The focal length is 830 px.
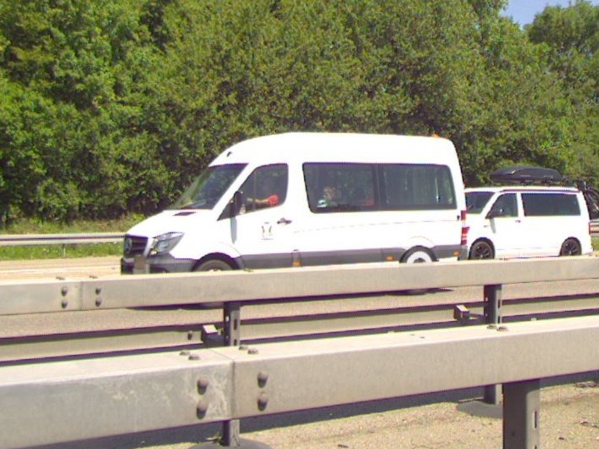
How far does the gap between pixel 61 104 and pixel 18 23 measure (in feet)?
15.1

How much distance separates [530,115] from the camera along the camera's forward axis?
48129mm

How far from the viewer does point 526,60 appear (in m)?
51.6

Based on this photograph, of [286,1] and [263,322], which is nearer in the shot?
[263,322]

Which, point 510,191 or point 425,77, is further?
point 425,77

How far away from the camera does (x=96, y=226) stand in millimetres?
32256

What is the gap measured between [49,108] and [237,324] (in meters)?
23.3

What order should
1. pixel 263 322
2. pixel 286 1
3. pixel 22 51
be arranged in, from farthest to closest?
pixel 286 1, pixel 22 51, pixel 263 322

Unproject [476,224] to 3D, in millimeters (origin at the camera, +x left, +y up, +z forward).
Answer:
(-3109, 22, 14645)

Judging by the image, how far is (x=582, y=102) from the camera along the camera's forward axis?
190 ft

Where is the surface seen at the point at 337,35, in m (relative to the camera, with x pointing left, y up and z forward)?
(-1.76, 8.29, 37.51)

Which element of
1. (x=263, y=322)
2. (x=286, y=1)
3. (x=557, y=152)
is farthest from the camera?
(x=557, y=152)

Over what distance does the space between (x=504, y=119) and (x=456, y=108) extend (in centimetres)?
331

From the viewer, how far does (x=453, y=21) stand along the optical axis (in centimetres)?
4352

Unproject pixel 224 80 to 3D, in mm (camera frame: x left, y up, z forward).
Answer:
(3457, 6343, 38016)

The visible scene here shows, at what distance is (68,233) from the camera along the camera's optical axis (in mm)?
27404

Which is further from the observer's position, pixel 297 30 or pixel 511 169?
pixel 297 30

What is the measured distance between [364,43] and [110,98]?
12.7m

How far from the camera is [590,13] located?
60892 millimetres

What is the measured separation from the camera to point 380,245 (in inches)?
535

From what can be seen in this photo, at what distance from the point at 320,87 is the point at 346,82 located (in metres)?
1.22

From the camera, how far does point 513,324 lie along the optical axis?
20.9ft

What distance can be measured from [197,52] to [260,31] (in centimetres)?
424
